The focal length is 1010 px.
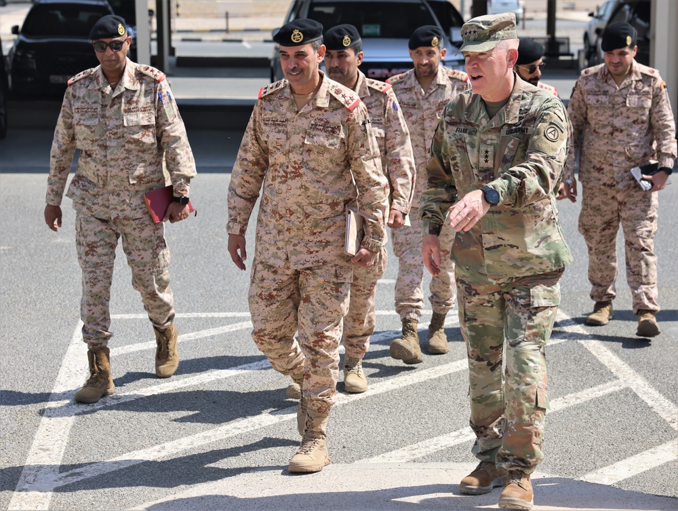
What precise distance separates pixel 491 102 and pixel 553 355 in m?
2.99

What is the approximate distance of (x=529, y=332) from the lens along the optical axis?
4.28 m

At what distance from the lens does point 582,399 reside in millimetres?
6039

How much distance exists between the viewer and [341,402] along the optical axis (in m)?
6.05

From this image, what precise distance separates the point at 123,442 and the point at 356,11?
438 inches

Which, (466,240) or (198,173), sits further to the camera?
(198,173)

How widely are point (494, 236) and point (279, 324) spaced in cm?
133

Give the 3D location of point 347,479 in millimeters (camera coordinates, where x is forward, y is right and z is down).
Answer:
(4781, 40, 1060)

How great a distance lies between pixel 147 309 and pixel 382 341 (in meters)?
1.77

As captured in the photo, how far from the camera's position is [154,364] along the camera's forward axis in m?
6.74

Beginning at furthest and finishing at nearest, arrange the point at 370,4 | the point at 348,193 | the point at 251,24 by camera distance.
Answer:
the point at 251,24, the point at 370,4, the point at 348,193

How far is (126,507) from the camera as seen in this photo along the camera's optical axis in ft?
15.2

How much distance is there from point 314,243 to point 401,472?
1186 millimetres

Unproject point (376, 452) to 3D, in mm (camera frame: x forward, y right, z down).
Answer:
(5328, 199, 1039)

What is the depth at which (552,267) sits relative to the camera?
171 inches

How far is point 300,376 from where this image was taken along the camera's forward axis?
545cm

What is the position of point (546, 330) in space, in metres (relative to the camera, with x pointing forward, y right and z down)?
(4.32, 0.89, 0.32)

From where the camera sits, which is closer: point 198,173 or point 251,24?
point 198,173

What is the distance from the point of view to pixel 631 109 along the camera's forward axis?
727 centimetres

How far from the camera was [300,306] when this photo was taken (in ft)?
16.7

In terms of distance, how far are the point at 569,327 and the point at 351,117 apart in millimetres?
3275

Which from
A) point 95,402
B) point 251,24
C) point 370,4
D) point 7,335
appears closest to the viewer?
point 95,402
